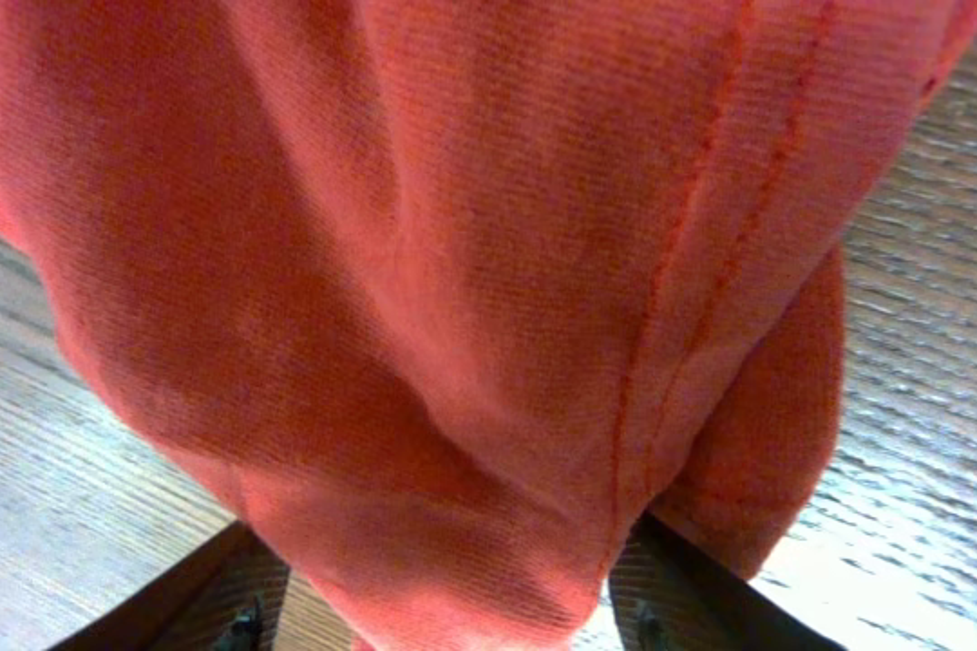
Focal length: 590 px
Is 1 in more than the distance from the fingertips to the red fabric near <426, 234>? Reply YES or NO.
NO
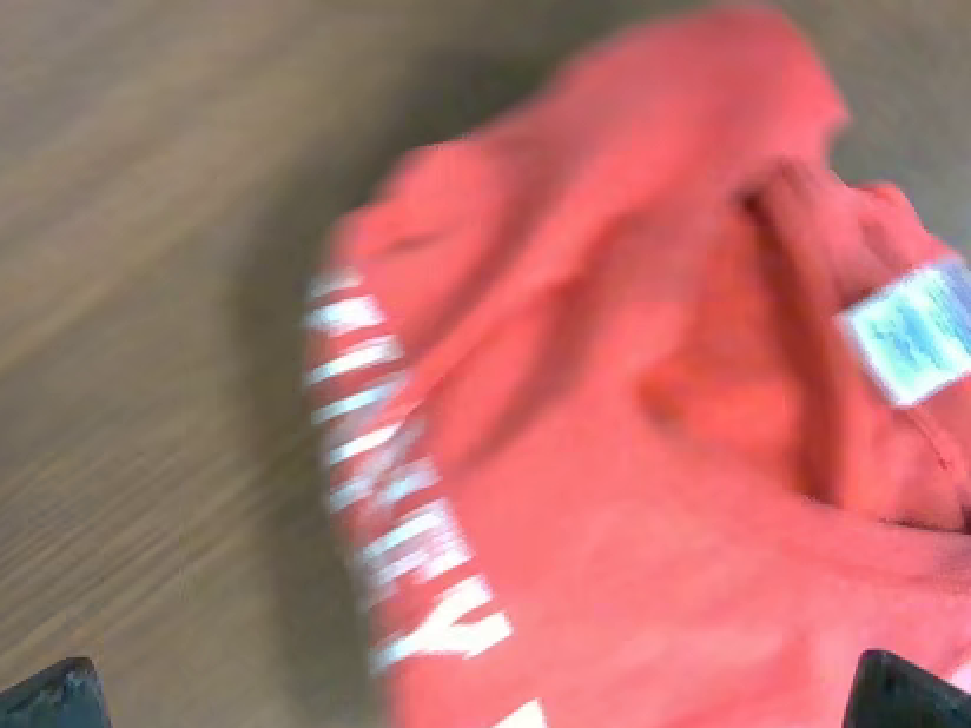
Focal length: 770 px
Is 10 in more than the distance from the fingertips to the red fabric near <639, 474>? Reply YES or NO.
YES
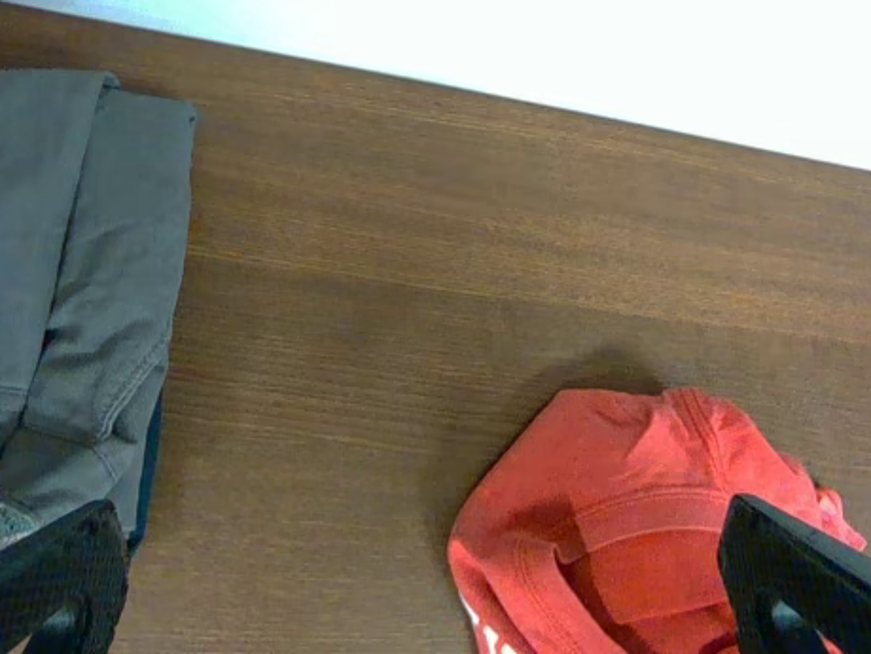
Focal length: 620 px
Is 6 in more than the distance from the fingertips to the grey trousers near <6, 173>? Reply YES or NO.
NO
